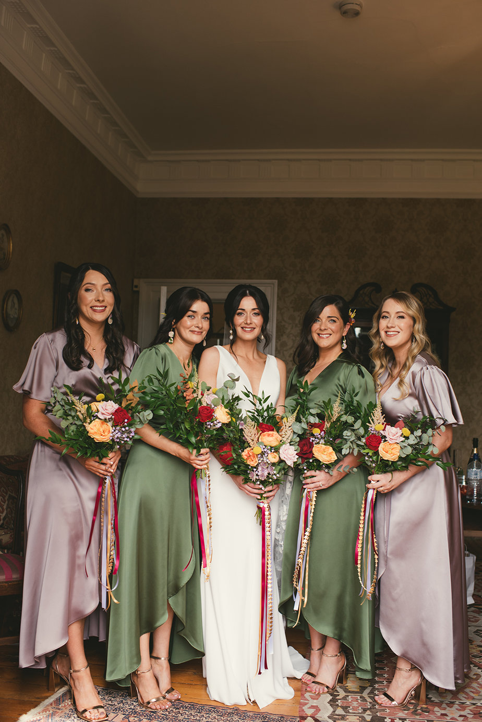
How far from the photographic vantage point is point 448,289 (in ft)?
21.4

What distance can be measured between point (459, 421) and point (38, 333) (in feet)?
11.0

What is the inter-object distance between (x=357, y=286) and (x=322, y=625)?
4.40m

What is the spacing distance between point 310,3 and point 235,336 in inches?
99.4

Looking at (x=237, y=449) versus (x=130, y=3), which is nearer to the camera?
(x=237, y=449)

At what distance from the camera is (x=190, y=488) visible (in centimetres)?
288

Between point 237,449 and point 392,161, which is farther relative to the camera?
point 392,161

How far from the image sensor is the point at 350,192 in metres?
6.64

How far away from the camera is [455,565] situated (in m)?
2.80

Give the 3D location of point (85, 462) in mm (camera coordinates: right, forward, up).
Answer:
(-684, 2621, -447)

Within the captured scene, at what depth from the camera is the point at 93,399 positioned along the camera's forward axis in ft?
8.99

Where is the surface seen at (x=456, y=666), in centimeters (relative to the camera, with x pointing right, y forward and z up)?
(99, 273, -141)

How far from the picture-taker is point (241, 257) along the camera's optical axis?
6.77 meters

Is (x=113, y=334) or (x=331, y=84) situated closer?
(x=113, y=334)

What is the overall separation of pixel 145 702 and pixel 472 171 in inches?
238

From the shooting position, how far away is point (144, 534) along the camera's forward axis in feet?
8.93

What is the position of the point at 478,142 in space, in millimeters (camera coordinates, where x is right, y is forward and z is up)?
(2499, 6250, 2296)

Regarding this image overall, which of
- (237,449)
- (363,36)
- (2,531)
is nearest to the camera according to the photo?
(237,449)

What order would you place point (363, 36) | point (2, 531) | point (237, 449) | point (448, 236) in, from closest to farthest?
1. point (237, 449)
2. point (2, 531)
3. point (363, 36)
4. point (448, 236)

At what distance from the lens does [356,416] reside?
107 inches

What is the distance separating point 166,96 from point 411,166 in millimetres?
2819

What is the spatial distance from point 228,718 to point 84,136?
4811 mm

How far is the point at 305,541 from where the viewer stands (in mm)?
2832
